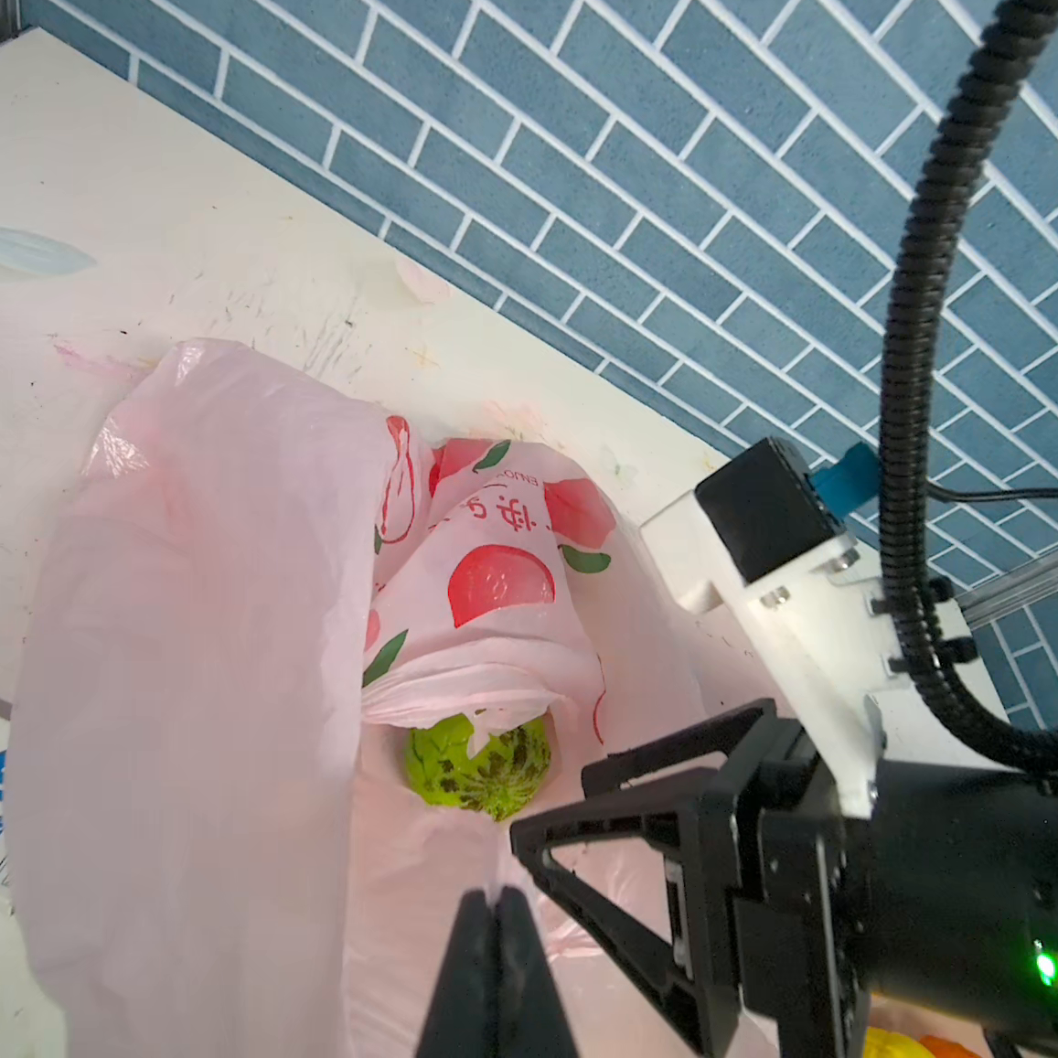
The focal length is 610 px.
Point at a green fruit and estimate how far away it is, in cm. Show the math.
Position in the image: (490, 781)
Opposite edges: (406, 764), (546, 770)
Size in pixels = √((546 − 406)² + (770 − 764)²) = 140 px
Physical size ≈ 6.5 cm
Distance from the camera = focal length × physical size / size in pixels = 610 × 6.5 / 140 = 28.3 cm
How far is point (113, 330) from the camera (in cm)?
35.4
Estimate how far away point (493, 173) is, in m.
0.517
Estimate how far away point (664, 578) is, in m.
0.156
